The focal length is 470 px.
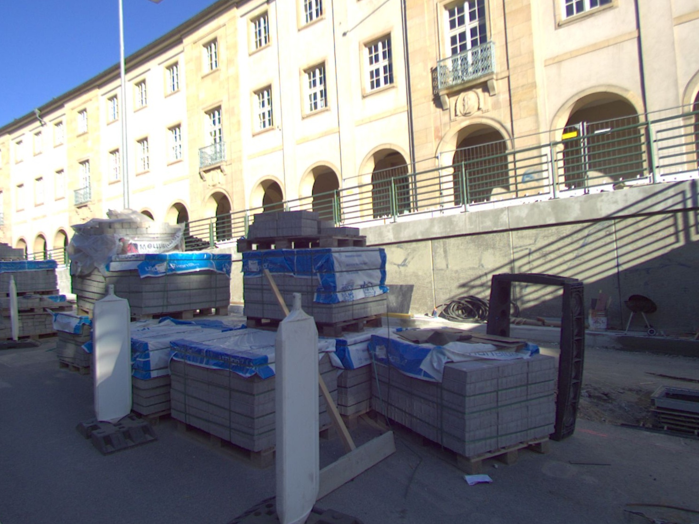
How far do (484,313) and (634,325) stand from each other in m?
2.91

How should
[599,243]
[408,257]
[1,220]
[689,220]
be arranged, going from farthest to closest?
[1,220] → [408,257] → [599,243] → [689,220]

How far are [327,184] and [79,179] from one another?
813 inches

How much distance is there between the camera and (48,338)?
9.23 meters

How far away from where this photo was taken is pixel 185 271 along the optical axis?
538cm

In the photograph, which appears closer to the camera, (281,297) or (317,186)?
(281,297)

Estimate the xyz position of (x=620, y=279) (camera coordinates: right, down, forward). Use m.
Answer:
(5.22, 0.33, 9.32)

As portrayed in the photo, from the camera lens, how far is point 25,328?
29.1ft

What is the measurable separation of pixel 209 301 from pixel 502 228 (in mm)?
7272

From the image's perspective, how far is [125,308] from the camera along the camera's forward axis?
16.9ft

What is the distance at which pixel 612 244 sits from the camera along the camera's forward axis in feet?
30.9

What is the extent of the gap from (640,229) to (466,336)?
380 centimetres

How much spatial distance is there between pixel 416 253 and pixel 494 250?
2027 mm

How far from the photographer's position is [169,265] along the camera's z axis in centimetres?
517

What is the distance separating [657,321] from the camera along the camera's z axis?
29.3ft

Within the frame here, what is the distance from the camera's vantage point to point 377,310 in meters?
4.61

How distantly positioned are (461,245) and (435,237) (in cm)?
68

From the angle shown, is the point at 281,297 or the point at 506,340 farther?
the point at 506,340

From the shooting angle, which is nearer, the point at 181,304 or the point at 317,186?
the point at 181,304

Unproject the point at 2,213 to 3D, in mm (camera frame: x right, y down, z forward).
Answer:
(-30724, -4207, 39842)

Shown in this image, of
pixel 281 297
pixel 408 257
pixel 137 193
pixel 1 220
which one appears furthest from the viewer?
pixel 1 220

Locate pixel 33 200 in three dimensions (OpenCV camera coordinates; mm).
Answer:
(-25666, -4860, 36690)

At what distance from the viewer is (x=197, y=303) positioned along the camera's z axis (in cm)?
548
